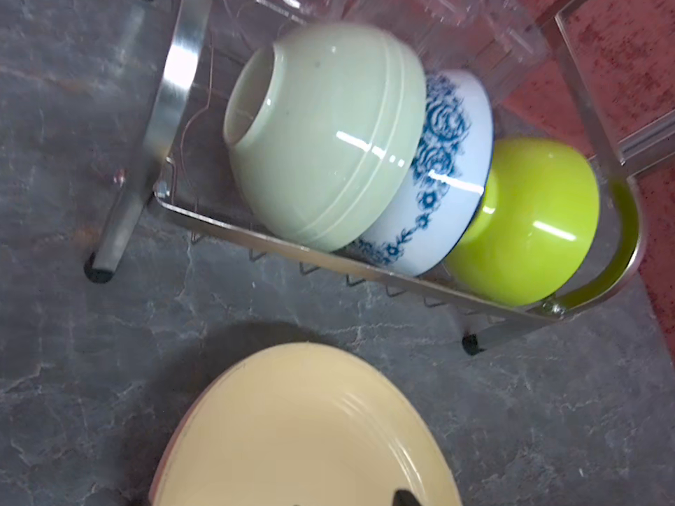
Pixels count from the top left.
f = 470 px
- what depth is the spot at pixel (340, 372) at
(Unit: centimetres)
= 28.9
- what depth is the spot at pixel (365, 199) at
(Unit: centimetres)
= 22.3
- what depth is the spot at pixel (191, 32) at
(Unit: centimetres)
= 16.1
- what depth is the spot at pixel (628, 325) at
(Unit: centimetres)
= 64.3
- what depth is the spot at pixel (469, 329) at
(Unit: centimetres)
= 44.1
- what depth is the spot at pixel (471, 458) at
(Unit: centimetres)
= 37.6
